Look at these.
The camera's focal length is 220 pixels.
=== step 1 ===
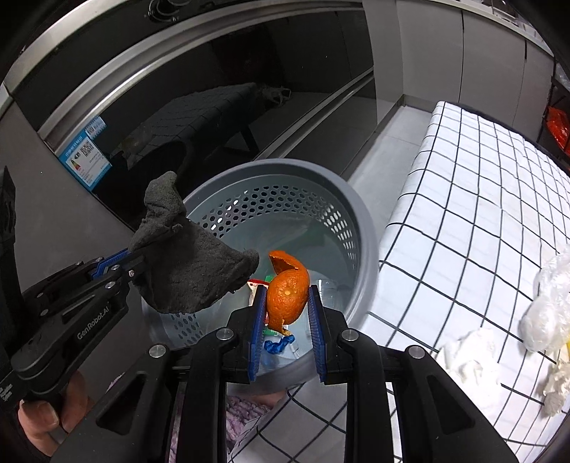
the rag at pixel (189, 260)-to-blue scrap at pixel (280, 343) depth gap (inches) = 8
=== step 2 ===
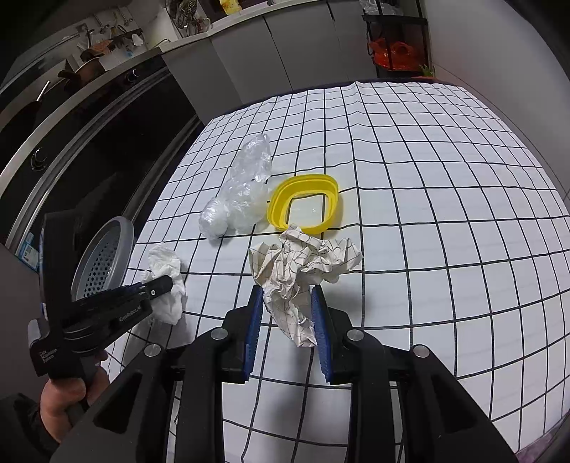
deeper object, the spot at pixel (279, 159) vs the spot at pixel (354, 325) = spot at pixel (279, 159)
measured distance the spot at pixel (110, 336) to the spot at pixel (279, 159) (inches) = 11
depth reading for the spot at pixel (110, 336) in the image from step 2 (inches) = 4
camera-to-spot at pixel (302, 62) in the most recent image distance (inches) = 37
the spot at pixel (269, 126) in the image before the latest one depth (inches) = 15
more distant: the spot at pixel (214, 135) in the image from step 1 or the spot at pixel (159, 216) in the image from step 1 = spot at pixel (214, 135) in the image from step 1
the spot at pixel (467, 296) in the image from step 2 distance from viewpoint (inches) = 5
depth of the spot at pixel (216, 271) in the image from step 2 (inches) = 9
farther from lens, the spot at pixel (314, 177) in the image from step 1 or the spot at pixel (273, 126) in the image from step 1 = spot at pixel (273, 126) in the image from step 1
